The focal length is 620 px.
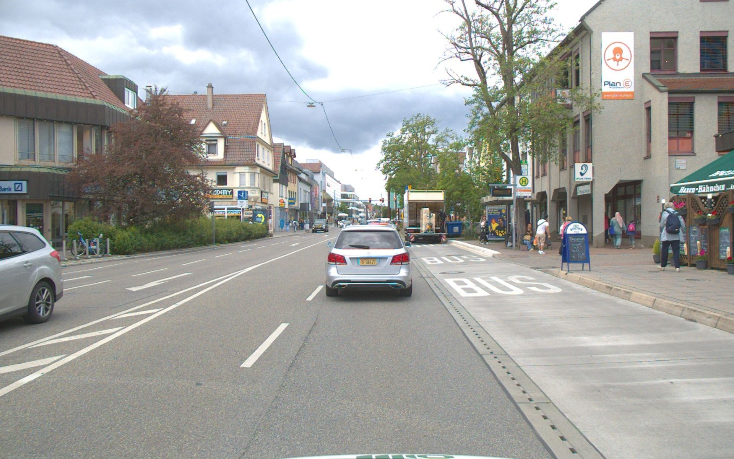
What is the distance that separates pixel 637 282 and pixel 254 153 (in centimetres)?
5665

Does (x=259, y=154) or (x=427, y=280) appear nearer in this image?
(x=427, y=280)

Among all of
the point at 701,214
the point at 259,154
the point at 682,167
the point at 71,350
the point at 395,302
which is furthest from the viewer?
the point at 259,154

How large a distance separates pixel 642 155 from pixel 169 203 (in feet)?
84.9

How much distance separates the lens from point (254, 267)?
2058 cm

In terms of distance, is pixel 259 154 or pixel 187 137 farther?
pixel 259 154

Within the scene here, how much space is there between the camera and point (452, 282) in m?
15.8

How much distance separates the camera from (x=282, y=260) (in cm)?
2382

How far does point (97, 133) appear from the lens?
40068 millimetres

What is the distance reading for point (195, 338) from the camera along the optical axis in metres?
8.16

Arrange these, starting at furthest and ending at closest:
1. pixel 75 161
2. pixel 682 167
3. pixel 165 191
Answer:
pixel 75 161 > pixel 165 191 > pixel 682 167

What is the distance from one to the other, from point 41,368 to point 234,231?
38.8 meters

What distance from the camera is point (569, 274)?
15.4 m

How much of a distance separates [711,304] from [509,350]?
3.88 metres

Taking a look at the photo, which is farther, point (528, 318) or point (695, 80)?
point (695, 80)

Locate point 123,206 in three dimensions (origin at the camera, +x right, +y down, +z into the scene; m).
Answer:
(-12.38, -0.89, 30.61)

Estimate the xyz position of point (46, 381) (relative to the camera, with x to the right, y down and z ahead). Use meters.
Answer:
(-3.14, 1.42, 5.93)

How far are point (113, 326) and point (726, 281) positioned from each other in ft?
37.5

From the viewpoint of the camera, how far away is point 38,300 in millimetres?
9331

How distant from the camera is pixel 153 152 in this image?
32958 mm

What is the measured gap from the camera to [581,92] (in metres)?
28.2

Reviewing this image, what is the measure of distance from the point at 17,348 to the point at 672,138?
90.2 feet

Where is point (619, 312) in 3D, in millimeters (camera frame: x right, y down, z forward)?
(3925, 1319, 9820)
